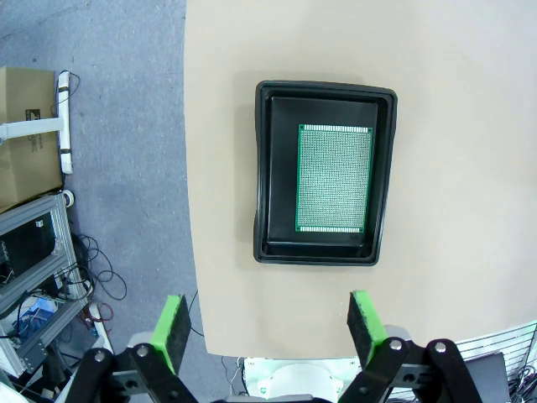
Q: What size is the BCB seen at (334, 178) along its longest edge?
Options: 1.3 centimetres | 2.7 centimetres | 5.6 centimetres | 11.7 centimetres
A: 11.7 centimetres
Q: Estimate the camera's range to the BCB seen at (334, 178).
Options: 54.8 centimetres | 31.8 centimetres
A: 31.8 centimetres
